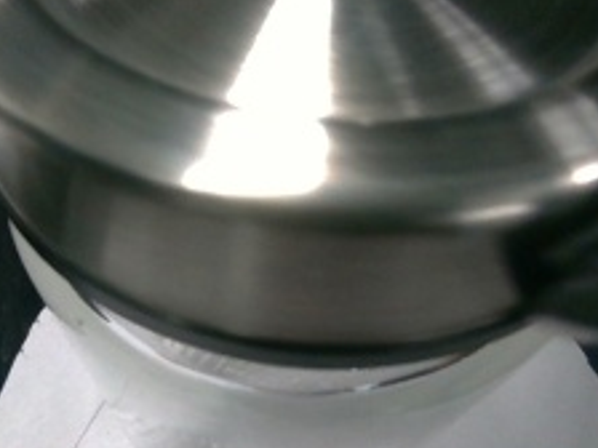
### Distance from camera to the surface at (511, 430): does it exceed 400 millimeters?
no

### please estimate depth for the surface at (105, 398)
[mm] Reply in plain English.
Looks like 179 millimeters.

### Looking at this photo, is the surface at (559, 348) or the surface at (97, 401) farther from where the picture was taken? Reply in plain English.
the surface at (559, 348)

### Is the surface at (57, 380) less than 240 millimeters away from where the picture was taken?
yes

### Depth reading at the surface at (36, 329), in mm? Reply in plain English.
That's 186 millimeters.

### What's the range from the camera to the surface at (559, 444), in mm? Reply in plain English.
Estimated at 194 millimeters.

### what is distance between the surface at (97, 401) and the surface at (36, 329)
[mm] Reply in plain English.
That's roughly 33 millimeters.

